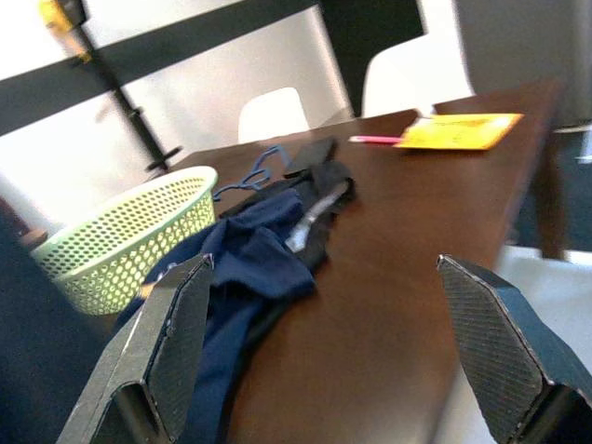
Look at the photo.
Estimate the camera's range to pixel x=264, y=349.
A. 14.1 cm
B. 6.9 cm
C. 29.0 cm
C
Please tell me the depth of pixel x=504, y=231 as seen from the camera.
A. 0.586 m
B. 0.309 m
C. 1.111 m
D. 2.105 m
B
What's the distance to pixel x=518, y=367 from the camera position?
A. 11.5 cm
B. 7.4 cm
B
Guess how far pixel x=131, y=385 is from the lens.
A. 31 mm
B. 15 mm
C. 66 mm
C
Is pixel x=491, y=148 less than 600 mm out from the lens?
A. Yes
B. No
A
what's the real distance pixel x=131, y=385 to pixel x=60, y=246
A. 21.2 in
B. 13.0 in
A
